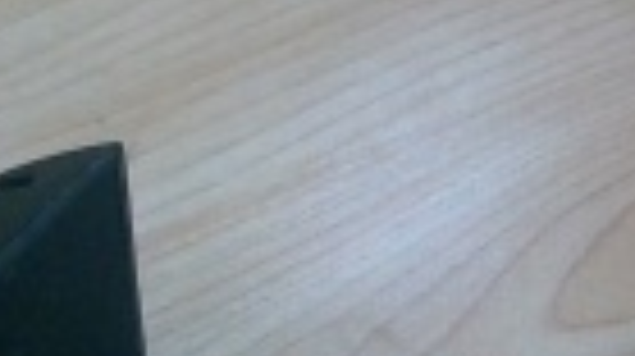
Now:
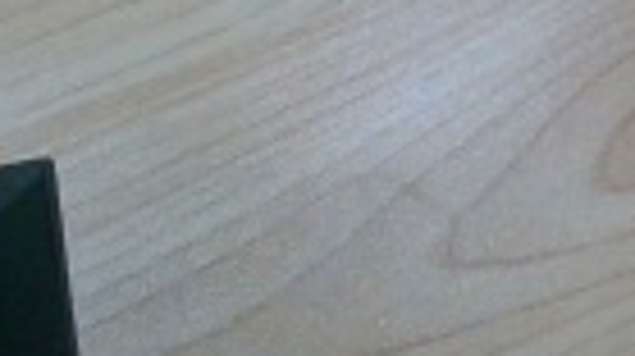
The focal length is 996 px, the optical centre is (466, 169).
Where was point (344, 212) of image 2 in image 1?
[321, 353]
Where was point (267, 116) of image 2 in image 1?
[250, 265]
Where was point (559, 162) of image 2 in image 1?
[516, 303]
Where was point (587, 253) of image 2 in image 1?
out of view
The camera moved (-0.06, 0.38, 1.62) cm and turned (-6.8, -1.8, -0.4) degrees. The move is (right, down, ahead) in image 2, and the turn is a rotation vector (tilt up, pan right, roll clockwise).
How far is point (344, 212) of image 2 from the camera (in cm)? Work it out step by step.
In image 1: (321, 353)
Lens distortion: small
Corrected for the turn = (321, 353) rotated by (6.8, 1.8, 0.4) degrees = (354, 231)
Parallax in y = 231 - 212 = 19 px
Pixels from centre = 231 - 169 = 62 px
Depth = (focal length · move down - pixels from centre · move ahead) / parallax = (996 · 0.38 - 62 · 1.62) / 19 = (378.48 - 100.44) / 19 = 278.04 / 19 = 14.6 cm
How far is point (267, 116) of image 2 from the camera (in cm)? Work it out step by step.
In image 1: (250, 265)
Lens distortion: small
Corrected for the turn = (250, 265) rotated by (6.8, 1.8, 0.4) degrees = (283, 145)
Parallax in y = 145 - 116 = 29 px
Pixels from centre = 145 - 169 = -24 px
Depth = (focal length · move down - pixels from centre · move ahead) / parallax = (996 · 0.38 - (-24) · 1.62) / 29 = (378.48 - (-38.88)) / 29 = 417.36 / 29 = 14.4 cm
